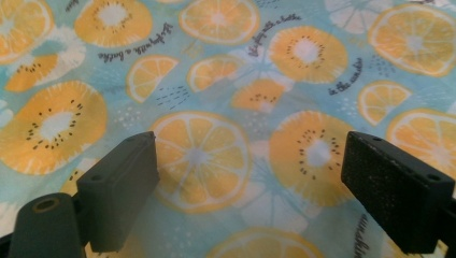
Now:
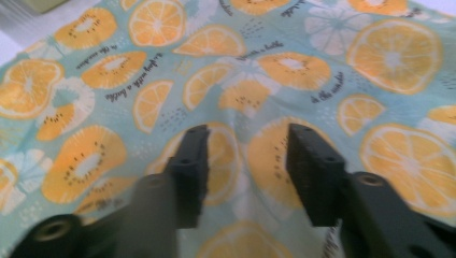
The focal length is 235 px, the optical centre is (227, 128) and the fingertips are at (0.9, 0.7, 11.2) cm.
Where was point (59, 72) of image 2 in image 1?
[48, 17]
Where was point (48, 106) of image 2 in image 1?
[27, 55]
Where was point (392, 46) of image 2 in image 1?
[413, 30]
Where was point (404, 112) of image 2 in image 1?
[433, 95]
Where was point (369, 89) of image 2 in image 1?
[392, 74]
